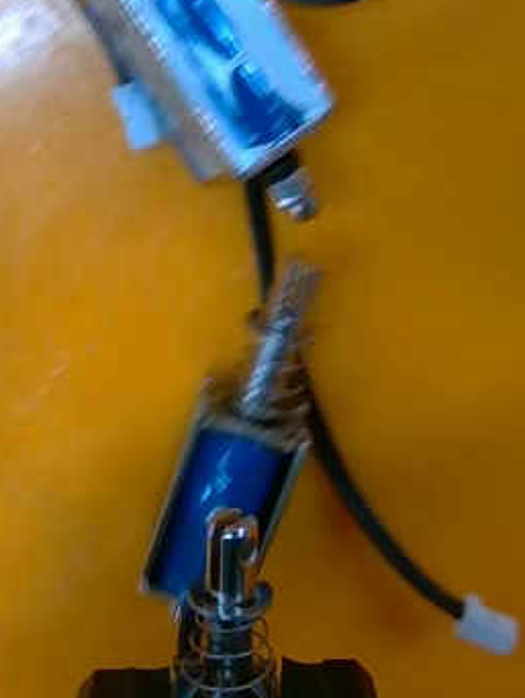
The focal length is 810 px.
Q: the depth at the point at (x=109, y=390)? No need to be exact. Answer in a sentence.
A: Its depth is about 12 centimetres.
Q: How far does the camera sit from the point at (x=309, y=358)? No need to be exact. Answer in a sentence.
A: Its depth is about 12 centimetres.
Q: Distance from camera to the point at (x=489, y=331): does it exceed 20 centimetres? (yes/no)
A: No.
